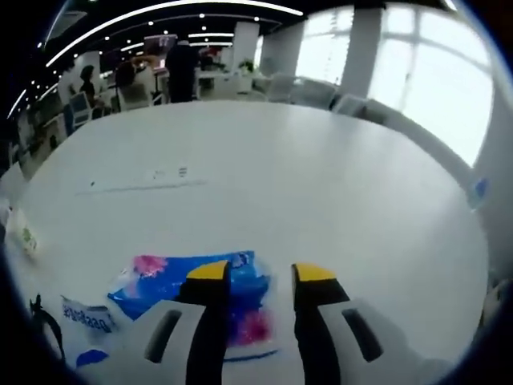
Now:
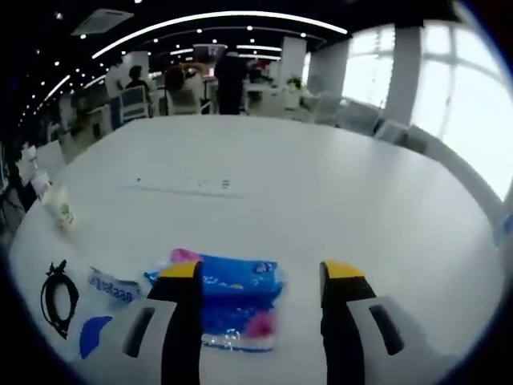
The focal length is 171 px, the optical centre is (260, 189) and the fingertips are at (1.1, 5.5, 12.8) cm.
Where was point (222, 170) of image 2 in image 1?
[179, 158]
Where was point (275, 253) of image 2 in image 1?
[248, 241]
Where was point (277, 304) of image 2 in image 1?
[266, 302]
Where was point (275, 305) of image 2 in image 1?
[264, 303]
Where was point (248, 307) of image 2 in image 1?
[234, 310]
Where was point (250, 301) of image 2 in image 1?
[236, 302]
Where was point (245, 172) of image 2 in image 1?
[203, 157]
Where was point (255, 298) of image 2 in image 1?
[241, 298]
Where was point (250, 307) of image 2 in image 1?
[237, 309]
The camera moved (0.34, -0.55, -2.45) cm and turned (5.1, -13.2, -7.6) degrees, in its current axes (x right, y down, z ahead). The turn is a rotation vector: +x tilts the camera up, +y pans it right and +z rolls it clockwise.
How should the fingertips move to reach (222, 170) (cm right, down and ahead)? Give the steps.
Match in image 1: (179, 158)
Lens distortion: small
Without the rotation = (179, 158) rotated by (-5.1, 13.2, 7.6) degrees = (227, 168)
Shift in x = 227 - 222 = 5 px, too small to triangulate
Depth: about 35.1 cm
Right of the camera = (x - centre x) * depth / focal length = (222 - 260) * 35.1 / 171 = -7.8 cm
Down from the camera = (y - centre y) * depth / focal length = (170 - 189) * 35.1 / 171 = -3.9 cm
Offset = (right, down, depth) - fingertips = (-7.8, -3.9, 35.1) - (1.1, 5.5, 12.8) = (-8.9, -9.4, 22.3) cm
Between the fingers? no
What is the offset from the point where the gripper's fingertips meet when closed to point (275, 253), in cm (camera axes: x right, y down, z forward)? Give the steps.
Match in image 1: (248, 241)
Lens distortion: small
Without the rotation = (248, 241) rotated by (-5.1, 13.2, 7.6) degrees = (280, 259)
Shift in y = 259 - 253 = 6 px, too small to triangulate
Depth: about 20.5 cm
Right of the camera: about 1.9 cm
Down from the camera: about 8.1 cm
Offset = (right, down, depth) - fingertips = (1.9, 8.1, 20.5) - (1.1, 5.5, 12.8) = (0.8, 2.6, 7.7) cm
Between the fingers? no
